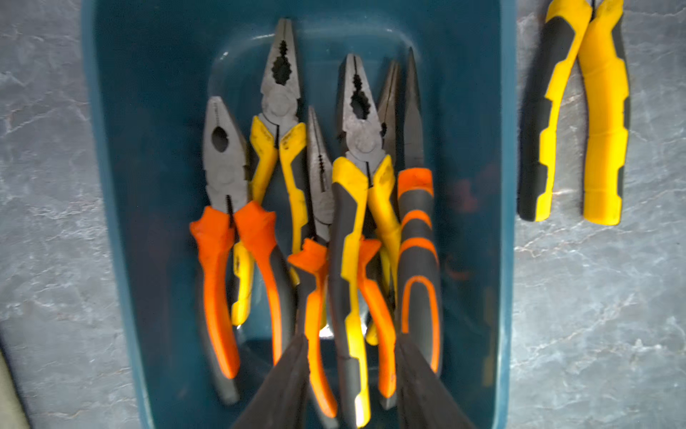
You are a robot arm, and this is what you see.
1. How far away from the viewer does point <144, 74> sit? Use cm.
11.3 cm
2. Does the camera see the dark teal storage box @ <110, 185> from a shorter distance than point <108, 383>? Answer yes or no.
Yes
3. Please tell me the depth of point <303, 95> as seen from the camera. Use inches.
5.8 in
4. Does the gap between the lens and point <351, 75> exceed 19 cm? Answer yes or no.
No
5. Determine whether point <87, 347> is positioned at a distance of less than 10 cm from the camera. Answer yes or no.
No
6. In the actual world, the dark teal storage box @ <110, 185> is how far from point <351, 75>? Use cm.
11.8 cm
